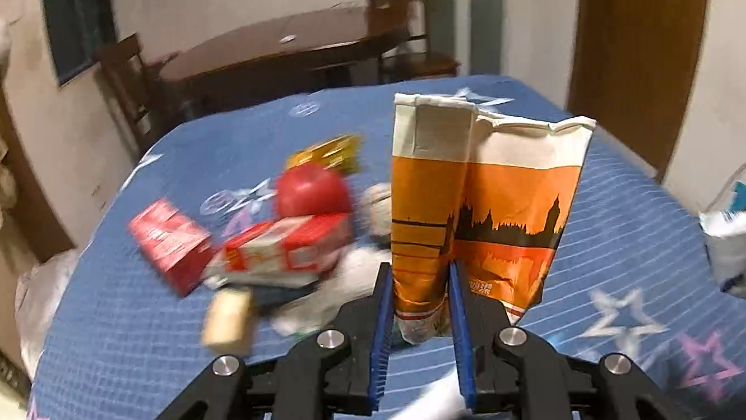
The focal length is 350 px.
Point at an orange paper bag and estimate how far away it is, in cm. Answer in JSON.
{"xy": [483, 185], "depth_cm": 11.7}
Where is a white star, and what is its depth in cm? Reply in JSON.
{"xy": [626, 337], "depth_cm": 21.5}
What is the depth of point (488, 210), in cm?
11.8
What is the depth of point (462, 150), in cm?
10.4
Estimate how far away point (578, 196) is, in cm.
35.9
